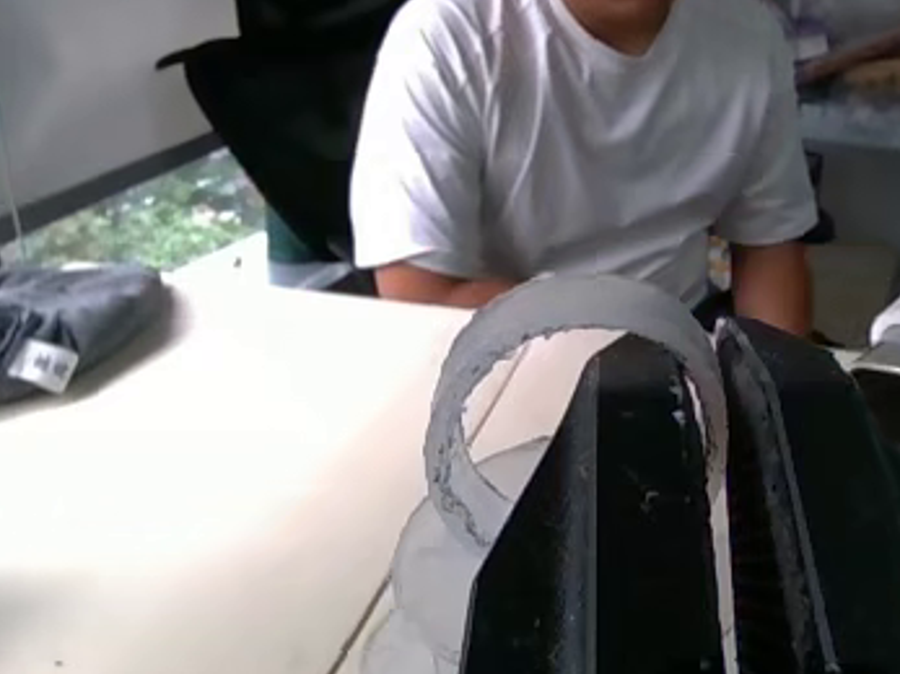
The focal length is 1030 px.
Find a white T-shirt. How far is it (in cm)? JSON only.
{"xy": [530, 149], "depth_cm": 98.6}
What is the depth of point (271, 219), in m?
1.317
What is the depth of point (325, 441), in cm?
57.2
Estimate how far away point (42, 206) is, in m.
1.083
